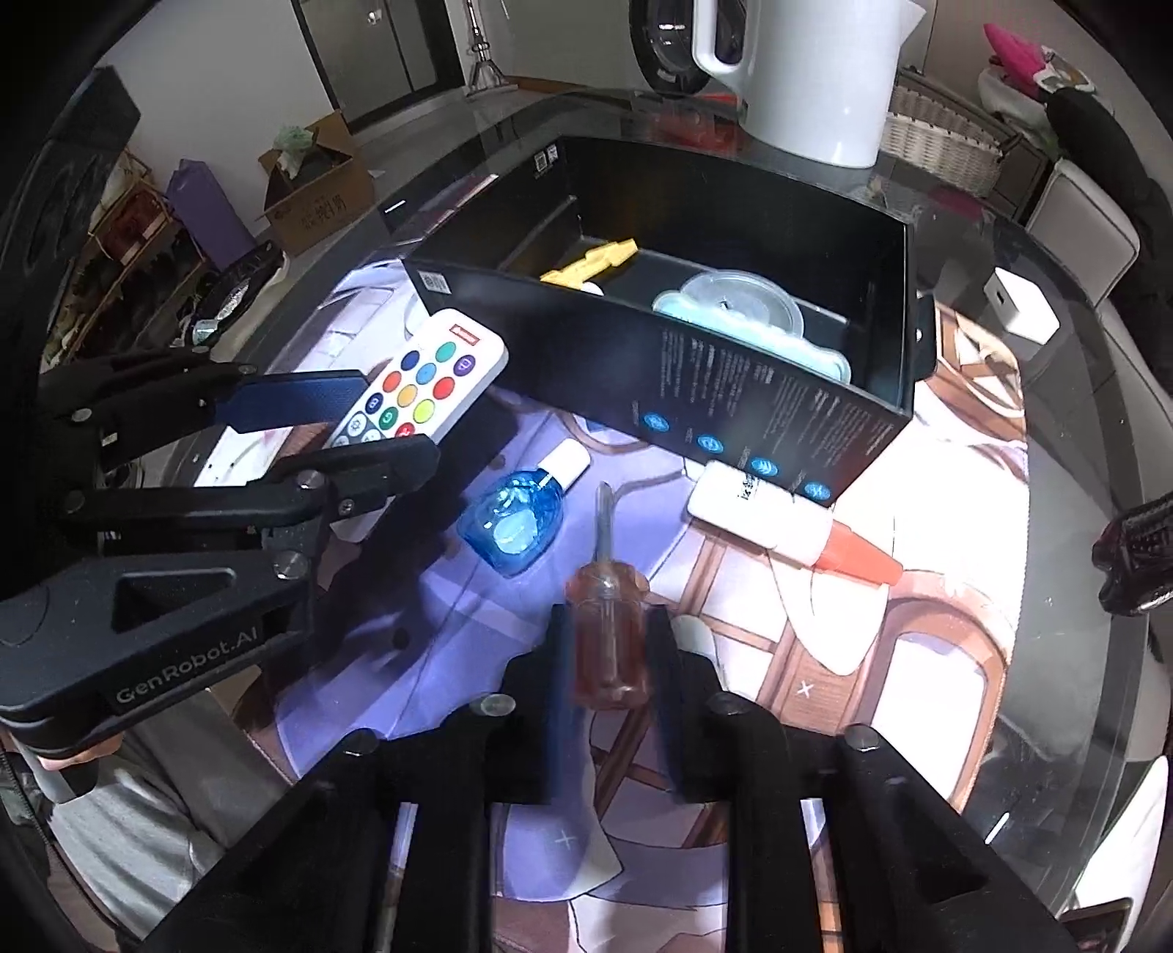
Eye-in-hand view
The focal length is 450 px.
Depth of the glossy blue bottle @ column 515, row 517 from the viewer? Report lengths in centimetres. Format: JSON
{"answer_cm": 15.5}

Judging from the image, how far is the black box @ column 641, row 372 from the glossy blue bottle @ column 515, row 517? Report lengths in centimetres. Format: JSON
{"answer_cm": 6.6}

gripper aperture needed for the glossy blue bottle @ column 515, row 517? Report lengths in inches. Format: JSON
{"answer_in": 1.1}

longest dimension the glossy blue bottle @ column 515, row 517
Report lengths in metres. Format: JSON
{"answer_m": 0.056}

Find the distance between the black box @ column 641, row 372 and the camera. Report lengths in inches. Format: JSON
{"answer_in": 5.5}

